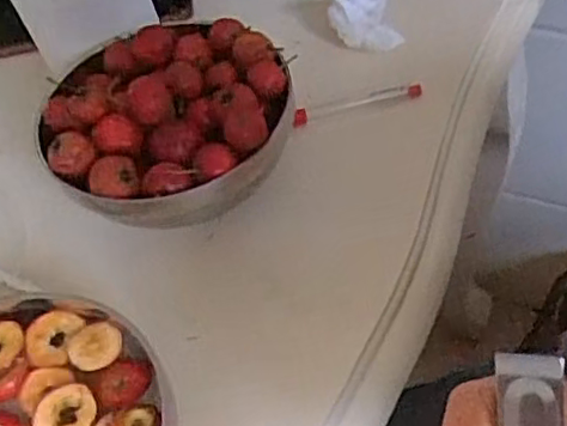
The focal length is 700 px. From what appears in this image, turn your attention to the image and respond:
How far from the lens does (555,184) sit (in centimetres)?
90.7

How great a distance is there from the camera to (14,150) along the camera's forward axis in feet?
1.699

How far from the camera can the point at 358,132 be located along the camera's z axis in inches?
19.37

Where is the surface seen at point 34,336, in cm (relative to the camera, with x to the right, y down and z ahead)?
(-11.9, 5.9, 36.0)

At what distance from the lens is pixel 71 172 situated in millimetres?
404

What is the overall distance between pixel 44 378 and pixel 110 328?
0.035m

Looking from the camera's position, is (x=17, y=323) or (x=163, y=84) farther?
(x=163, y=84)

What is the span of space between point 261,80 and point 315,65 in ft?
0.333

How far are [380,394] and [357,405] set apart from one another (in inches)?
0.65

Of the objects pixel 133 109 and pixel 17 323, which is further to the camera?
pixel 133 109

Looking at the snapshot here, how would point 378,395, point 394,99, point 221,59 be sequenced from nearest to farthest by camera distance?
1. point 378,395
2. point 221,59
3. point 394,99

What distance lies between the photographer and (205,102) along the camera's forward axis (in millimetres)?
423

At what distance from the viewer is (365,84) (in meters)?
0.492

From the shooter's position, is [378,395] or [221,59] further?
[221,59]

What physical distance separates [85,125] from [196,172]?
75 mm

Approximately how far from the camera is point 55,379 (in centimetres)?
34.3

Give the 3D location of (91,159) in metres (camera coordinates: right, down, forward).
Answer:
(-0.105, -0.030, 0.405)

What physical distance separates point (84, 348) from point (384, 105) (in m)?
0.256

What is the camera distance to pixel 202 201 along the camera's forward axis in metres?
0.397

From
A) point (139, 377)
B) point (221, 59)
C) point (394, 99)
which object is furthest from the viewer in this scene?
point (394, 99)

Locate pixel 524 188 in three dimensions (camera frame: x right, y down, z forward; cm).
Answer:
(33.1, -3.4, 93.0)

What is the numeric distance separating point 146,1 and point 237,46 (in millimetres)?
112

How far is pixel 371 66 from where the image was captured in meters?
0.511
